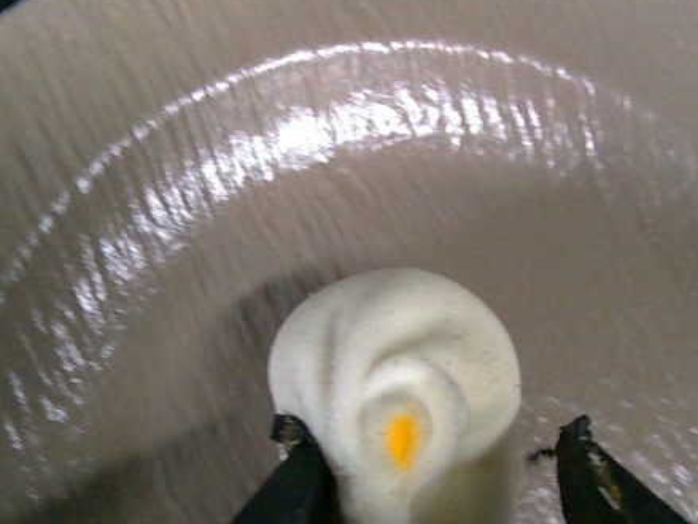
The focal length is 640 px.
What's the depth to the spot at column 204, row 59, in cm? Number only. 12.5
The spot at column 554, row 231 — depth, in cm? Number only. 13.2
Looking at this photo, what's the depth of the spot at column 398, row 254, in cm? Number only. 12.7
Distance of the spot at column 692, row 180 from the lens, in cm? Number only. 13.4
